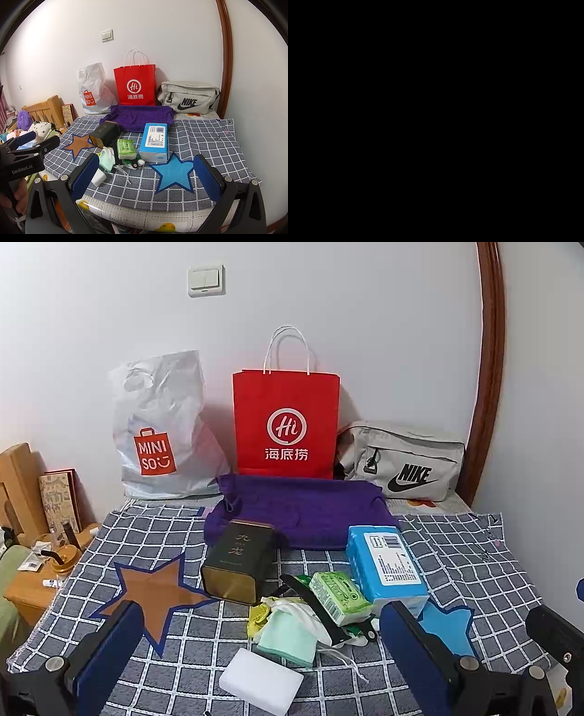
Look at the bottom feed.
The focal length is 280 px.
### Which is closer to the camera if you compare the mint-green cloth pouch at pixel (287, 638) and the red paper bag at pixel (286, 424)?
The mint-green cloth pouch.

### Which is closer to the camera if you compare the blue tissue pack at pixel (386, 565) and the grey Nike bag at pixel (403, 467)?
The blue tissue pack.

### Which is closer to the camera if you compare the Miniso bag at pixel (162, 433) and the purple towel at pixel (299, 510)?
The Miniso bag.

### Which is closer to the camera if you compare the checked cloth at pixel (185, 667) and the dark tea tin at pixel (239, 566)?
The checked cloth.

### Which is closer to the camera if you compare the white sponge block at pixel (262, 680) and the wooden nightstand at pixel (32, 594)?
The white sponge block.

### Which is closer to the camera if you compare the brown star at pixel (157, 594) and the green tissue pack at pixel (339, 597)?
The green tissue pack.

